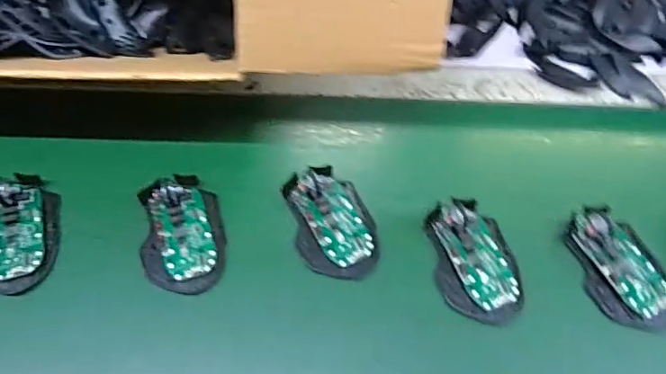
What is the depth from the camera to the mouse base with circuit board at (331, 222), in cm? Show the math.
Edges: (296, 172), (357, 279)
True size parallel to the image plane ≈ 11.4 cm
Size in the image = √((357 - 296)² + (279 - 172)²) = 123 px
Focal length ≈ 520 px
Distance from the camera = focal length × true size / size in the image = 520 × 11.4 / 123 = 48.2 cm
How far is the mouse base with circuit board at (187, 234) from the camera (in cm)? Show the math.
Edges: (181, 174), (181, 294)
True size parallel to the image plane ≈ 10.9 cm
Size in the image = 294 - 174 = 120 px
Distance from the camera = focal length × true size / size in the image = 520 × 10.9 / 120 = 47.2 cm
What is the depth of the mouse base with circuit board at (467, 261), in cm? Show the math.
Edges: (450, 197), (493, 325)
True size parallel to the image plane ≈ 12.1 cm
Size in the image = √((493 - 450)² + (325 - 197)²) = 135 px
Distance from the camera = focal length × true size / size in the image = 520 × 12.1 / 135 = 46.6 cm
